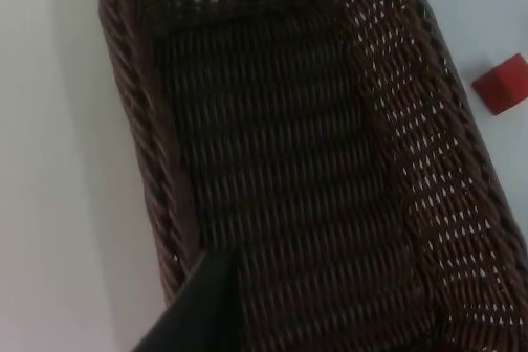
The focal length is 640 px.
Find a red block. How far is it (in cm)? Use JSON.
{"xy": [511, 82], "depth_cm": 44.4}
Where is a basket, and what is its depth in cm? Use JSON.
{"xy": [309, 145], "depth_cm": 40.9}
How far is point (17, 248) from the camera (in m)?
0.357
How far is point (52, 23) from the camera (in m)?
0.411
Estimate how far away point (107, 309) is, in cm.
35.6
